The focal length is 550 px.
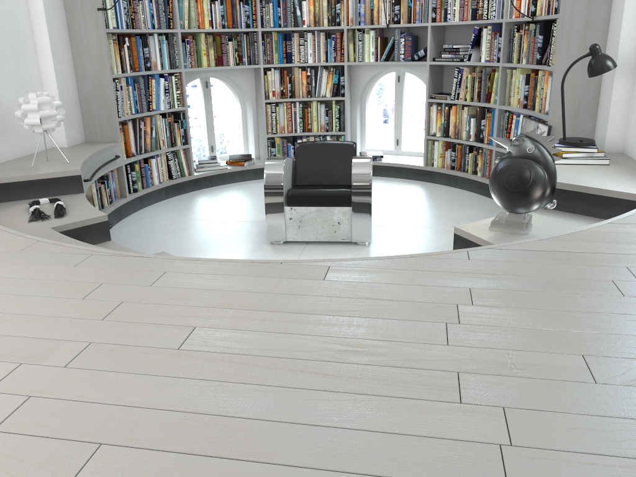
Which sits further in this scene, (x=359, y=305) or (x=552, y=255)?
(x=552, y=255)

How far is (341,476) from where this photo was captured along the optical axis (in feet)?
3.62

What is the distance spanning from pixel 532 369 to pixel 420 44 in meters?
5.19

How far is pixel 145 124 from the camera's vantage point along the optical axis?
5.36 metres

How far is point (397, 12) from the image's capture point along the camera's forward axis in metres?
5.78

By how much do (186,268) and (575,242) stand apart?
160 cm

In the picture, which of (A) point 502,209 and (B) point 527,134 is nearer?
(B) point 527,134

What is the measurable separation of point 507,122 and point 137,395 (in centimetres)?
455

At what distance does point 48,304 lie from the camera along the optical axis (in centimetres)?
187

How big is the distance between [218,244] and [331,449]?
333cm

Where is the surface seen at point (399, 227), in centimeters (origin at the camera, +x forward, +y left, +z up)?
(468, -69, -4)

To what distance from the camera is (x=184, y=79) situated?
5.62 m

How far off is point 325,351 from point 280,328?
0.19 metres

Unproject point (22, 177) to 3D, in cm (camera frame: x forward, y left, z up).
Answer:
(378, 203, 30)

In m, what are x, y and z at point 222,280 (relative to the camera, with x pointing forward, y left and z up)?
(2.02, 0.35, -0.21)

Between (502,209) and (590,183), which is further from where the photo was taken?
(502,209)

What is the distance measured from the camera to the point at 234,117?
2520 cm

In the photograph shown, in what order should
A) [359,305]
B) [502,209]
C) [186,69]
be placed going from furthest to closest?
[186,69] → [502,209] → [359,305]

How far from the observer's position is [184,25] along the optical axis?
18.2 ft

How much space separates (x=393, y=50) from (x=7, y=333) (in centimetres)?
521

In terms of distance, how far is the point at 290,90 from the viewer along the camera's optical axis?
624 cm

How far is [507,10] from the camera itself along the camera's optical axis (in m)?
4.87

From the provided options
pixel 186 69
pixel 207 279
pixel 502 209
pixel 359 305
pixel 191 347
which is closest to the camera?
pixel 191 347
